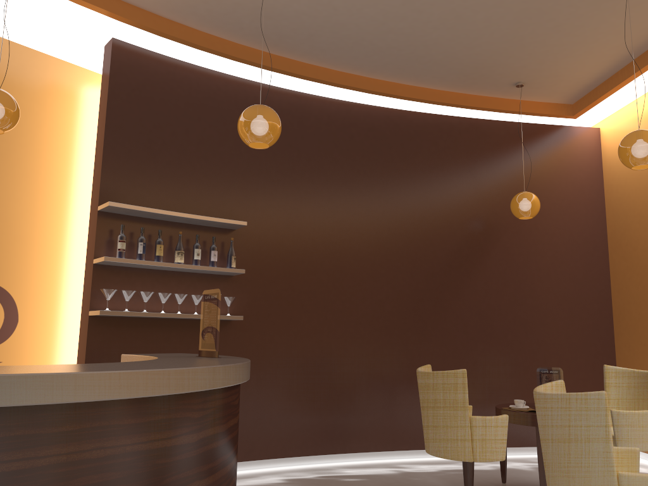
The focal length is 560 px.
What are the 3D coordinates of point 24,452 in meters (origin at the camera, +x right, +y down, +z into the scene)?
(-0.97, 0.68, 1.81)

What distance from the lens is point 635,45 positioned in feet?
17.4

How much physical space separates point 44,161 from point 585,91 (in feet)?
18.7

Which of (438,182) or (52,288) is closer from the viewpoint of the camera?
(52,288)

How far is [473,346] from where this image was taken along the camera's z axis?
6.13m

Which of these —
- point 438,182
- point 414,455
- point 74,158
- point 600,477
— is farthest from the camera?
point 438,182

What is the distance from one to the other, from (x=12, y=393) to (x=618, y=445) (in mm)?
4607

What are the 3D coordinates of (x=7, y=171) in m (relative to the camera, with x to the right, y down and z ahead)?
(-2.75, -0.62, 4.89)

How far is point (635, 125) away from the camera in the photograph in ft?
20.3

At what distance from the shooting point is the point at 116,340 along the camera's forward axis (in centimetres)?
464

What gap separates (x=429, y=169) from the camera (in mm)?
6350

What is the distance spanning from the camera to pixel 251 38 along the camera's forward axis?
5286 millimetres

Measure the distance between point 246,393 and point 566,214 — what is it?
4.19m

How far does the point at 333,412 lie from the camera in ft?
18.3

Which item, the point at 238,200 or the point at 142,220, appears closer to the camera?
the point at 142,220

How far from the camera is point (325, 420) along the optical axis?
553 centimetres

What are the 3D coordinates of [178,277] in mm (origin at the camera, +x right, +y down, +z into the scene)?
(-1303, 309, 5036)

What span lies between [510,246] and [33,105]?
5.10m

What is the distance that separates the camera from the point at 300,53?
5554mm

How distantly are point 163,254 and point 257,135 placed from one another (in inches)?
71.6

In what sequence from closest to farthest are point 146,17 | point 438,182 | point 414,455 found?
1. point 146,17
2. point 414,455
3. point 438,182

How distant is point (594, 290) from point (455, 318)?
173cm

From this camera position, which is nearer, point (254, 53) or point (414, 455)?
point (254, 53)
